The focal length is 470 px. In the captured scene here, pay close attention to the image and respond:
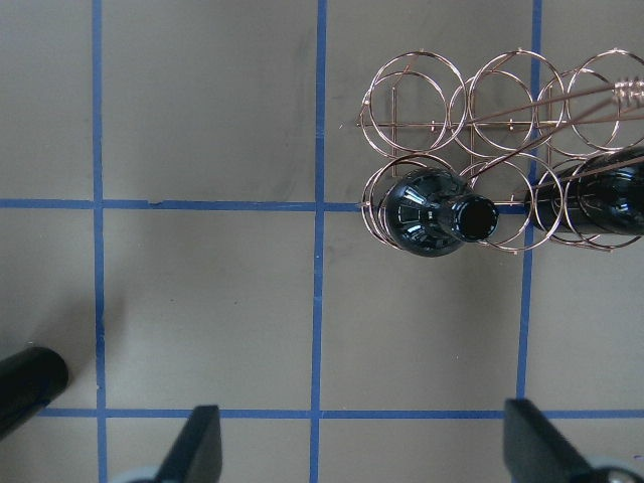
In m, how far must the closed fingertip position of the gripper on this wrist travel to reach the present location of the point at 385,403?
0.406

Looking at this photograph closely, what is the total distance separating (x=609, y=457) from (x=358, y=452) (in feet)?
0.988

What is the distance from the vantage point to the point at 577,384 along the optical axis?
54.4 cm

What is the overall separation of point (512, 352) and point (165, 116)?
475mm

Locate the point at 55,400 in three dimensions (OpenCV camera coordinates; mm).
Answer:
(-312, 187, 531)

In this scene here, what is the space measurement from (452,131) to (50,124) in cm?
43.1

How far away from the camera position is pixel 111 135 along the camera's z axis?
50.9 cm

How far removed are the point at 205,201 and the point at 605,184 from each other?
388mm

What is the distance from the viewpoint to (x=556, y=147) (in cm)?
52.2

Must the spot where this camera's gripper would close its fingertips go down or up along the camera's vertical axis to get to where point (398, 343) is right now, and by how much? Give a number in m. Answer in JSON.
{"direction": "down", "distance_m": 0.061}

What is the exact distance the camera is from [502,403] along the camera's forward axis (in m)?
0.544

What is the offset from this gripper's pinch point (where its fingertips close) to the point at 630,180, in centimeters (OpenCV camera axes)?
(22.5, -10.5, 20.1)

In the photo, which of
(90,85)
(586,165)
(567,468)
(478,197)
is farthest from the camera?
(90,85)

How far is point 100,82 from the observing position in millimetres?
505

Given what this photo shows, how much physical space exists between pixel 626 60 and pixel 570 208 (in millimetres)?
229

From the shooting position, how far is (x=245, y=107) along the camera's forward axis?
1.676 feet

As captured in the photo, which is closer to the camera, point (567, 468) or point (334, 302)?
point (567, 468)

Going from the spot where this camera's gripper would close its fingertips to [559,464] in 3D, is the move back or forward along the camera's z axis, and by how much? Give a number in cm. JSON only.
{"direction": "back", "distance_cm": 4.9}

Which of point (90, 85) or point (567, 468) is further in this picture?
point (90, 85)

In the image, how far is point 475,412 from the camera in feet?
1.784

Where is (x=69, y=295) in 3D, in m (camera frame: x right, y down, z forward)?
(-0.290, 0.064, 0.522)

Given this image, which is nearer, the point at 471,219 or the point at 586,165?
the point at 471,219

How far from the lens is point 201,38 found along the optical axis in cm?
50.4

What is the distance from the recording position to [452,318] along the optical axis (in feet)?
1.754

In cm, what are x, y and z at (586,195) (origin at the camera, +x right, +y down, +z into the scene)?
(22.3, -3.7, 40.0)

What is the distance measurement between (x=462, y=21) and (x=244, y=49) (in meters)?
0.242

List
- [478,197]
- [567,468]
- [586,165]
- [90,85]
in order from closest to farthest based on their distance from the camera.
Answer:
[567,468] → [478,197] → [586,165] → [90,85]
